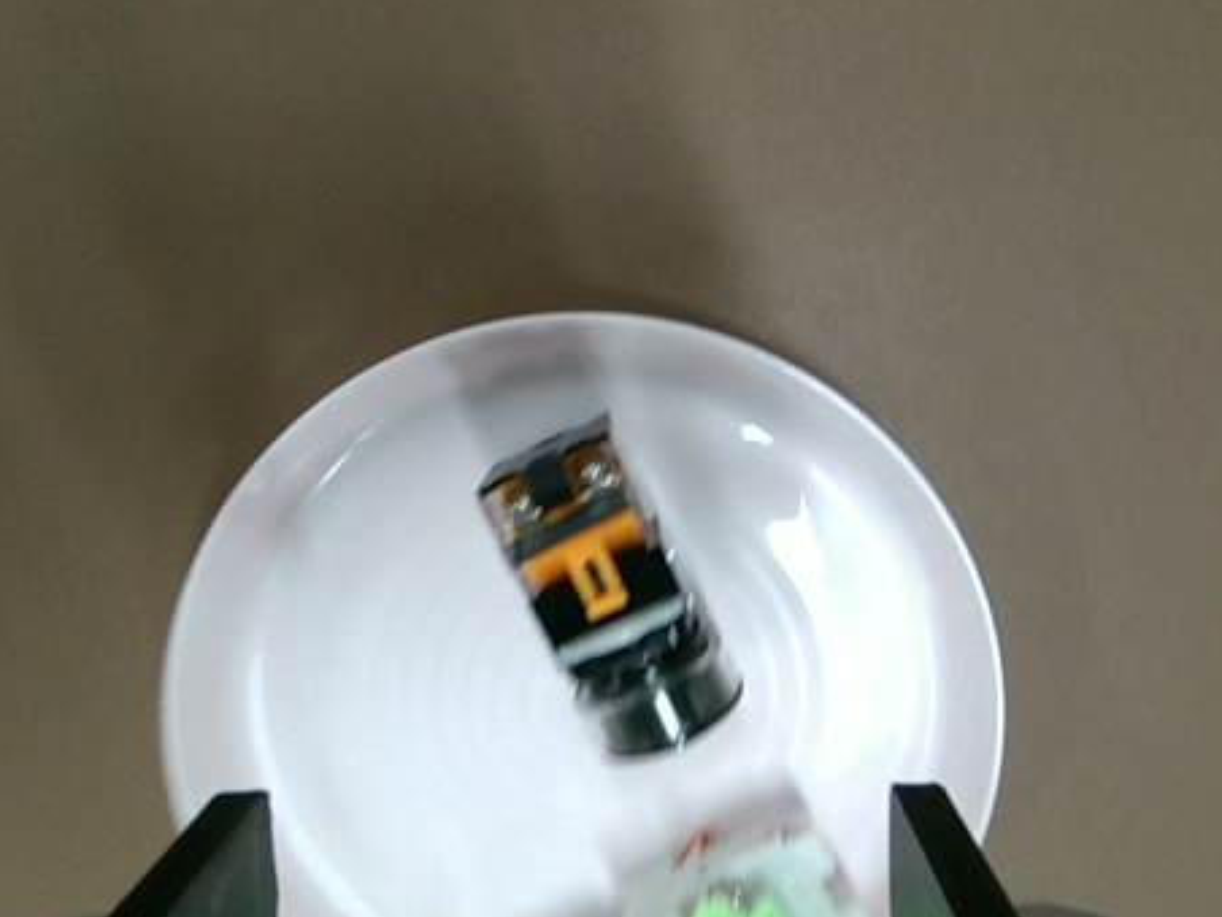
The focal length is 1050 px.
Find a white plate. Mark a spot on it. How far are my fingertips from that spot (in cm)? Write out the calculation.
Where the fingertips would meet: at (580, 804), depth ≈ 16.4 cm
White plate: at (363, 674), depth ≈ 23.8 cm
Forward = object depth - fingertip depth = 23.8 - 16.4 = 7.4 cm
Right of the fingertips ≈ -5.4 cm
Down from the fingertips ≈ -0.3 cm
Distance = √(forward² + right² + down²) = √(7.4² + (-5.4)² + (-0.3)²) = 9.2 cm
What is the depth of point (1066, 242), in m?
0.23
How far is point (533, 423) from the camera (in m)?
0.23
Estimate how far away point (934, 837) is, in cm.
13.0
